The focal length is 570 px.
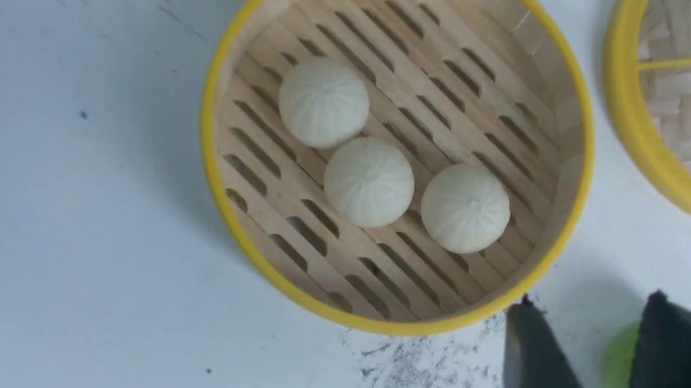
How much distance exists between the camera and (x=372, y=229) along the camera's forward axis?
1.073ft

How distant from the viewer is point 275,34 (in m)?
0.335

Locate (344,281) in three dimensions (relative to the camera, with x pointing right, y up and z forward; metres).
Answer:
(0.000, -0.050, 0.324)

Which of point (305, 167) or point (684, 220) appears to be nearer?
point (305, 167)

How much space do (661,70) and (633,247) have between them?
0.388ft

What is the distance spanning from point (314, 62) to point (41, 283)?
21.6 cm

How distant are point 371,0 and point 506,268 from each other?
0.175m

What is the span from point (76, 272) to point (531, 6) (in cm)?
31.6

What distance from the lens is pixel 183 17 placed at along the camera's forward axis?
38.4 centimetres

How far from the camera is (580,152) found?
1.038ft

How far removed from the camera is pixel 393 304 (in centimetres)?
32.2

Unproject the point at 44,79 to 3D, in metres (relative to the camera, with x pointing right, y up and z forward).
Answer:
(-0.192, 0.073, 0.375)

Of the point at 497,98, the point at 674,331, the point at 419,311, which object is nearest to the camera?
the point at 674,331

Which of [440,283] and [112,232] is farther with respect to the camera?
[112,232]

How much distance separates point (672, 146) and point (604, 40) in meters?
0.086

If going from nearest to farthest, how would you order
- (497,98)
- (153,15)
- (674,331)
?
1. (674,331)
2. (497,98)
3. (153,15)

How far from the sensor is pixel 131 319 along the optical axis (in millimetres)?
356

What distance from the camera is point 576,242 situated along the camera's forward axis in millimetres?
377

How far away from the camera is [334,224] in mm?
329

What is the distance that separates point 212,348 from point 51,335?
0.316 feet

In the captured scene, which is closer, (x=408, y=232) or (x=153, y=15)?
(x=408, y=232)

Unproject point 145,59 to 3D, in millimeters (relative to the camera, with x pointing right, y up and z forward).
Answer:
(-130, 88, 380)

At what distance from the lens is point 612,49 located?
0.376m
